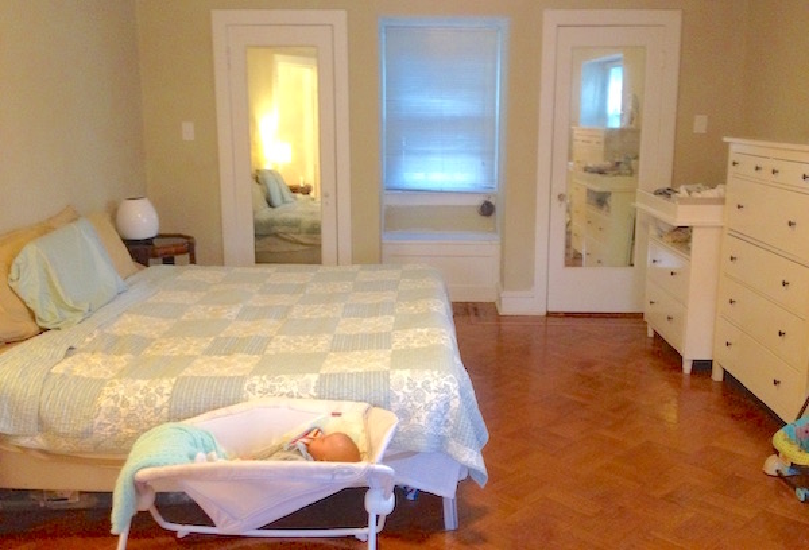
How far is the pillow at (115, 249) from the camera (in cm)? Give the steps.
Edge pixels: (93, 212), (133, 274)
Actual size ≈ 37.2 cm
Apparent size = √((133 − 93)² + (274 − 212)²) = 74 px
Focal length ≈ 760 px
Depth = focal length × actual size / apparent size = 760 × 37.2 / 74 = 382.1 cm
